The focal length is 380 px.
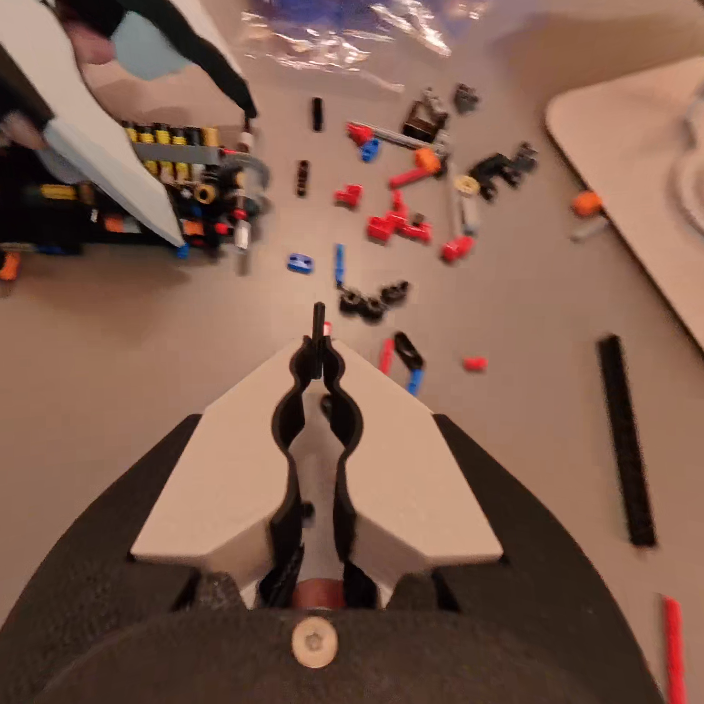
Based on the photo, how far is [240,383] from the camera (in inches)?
4.00

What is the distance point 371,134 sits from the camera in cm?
24.7

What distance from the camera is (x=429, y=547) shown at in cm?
6.4

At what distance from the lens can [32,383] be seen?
17.1cm

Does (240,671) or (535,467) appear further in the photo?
(535,467)

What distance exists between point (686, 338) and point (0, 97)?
1.115ft

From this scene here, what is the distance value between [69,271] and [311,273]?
0.423ft

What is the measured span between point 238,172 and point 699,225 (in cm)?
26.6

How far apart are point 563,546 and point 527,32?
366 millimetres

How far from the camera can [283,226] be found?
8.75 inches

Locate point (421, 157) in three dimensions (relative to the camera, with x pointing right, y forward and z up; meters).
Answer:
(0.039, 0.243, 0.115)

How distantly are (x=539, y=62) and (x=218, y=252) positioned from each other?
0.27m

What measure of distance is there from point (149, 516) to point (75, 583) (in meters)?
0.01

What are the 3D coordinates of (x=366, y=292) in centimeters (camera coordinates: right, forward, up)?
(0.5, 21.4, 3.1)

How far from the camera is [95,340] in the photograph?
18.3 centimetres

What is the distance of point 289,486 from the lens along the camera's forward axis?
0.07 m

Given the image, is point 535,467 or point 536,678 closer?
point 536,678

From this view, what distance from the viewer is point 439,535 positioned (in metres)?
0.07

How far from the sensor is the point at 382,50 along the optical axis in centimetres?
27.8

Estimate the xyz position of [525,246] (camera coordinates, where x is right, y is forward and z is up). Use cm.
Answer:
(9.8, 23.9, 6.0)
